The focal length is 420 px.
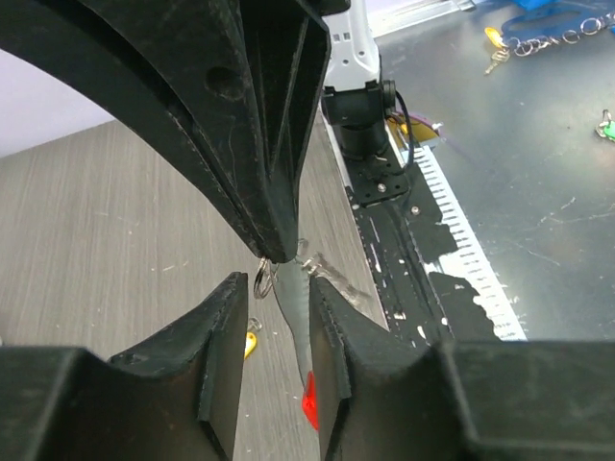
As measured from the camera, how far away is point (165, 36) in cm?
7.3

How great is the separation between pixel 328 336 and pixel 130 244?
23.23 inches

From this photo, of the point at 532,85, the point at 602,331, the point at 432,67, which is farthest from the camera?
the point at 432,67

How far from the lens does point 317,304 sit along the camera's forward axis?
0.371ft

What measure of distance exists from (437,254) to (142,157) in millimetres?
519

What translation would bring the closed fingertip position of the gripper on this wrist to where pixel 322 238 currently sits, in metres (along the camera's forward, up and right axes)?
(0.400, 0.008, 0.030)

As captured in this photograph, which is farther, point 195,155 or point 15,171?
point 15,171

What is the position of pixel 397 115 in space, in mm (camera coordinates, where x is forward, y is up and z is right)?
(626, 170, 132)

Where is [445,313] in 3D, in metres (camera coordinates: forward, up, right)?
(0.460, -0.091, 0.149)

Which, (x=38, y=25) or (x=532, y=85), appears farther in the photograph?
(x=532, y=85)

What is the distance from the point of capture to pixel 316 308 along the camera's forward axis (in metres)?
0.112

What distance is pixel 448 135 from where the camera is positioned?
0.596 metres

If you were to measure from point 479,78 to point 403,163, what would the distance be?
199mm

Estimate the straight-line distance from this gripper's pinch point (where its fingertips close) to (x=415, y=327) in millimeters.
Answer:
349

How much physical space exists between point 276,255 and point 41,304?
593mm

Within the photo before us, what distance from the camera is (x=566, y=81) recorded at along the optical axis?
60.4cm

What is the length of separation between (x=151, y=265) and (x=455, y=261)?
406mm

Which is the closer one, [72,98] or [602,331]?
[602,331]

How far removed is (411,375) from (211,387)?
0.045 m

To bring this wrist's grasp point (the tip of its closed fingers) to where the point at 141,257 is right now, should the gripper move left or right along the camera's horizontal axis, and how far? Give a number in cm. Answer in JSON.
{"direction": "left", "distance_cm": 23.2}

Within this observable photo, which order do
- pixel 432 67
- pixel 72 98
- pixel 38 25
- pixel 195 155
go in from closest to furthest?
1. pixel 38 25
2. pixel 195 155
3. pixel 432 67
4. pixel 72 98

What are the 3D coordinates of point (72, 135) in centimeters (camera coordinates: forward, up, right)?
(80.2, 19.0, -47.1)

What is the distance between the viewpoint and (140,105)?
3.61 inches

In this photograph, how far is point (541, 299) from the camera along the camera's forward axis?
44.8 cm

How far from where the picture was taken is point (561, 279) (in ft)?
1.492

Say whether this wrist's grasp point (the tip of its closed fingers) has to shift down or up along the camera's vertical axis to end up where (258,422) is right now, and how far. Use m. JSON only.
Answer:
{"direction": "down", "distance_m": 0.186}

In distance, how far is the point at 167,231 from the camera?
2.002ft
